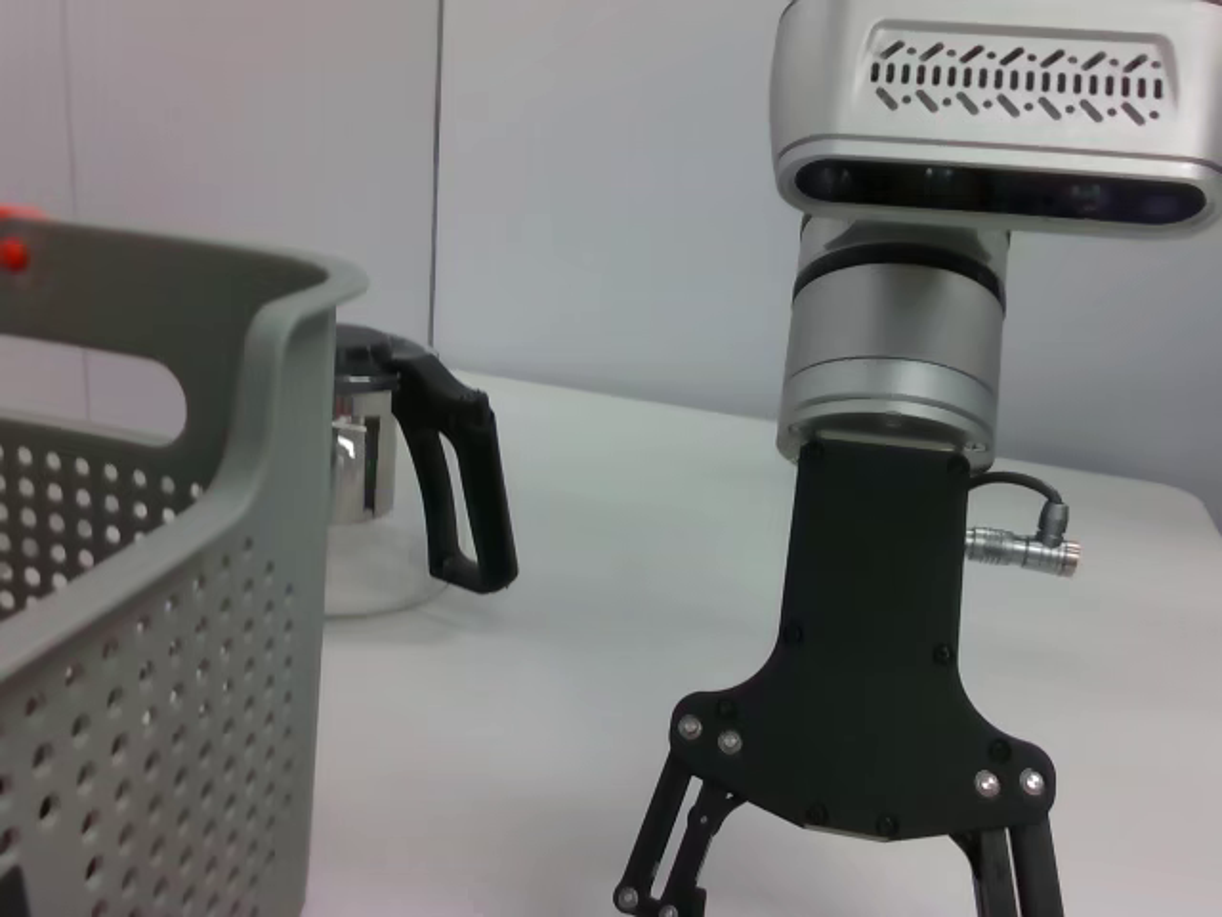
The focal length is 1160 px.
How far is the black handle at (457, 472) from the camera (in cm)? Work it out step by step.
Real size: about 10.9 cm
Edges: (429, 352), (485, 593)
Size in the image = sqrt((485 - 429)^2 + (593 - 352)^2) = 247 px
Depth = focal length * real size / size in the image = 1160 * 10.9 / 247 = 51.2 cm
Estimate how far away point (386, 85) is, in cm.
82.3
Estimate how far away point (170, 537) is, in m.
0.220
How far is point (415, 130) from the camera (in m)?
0.860
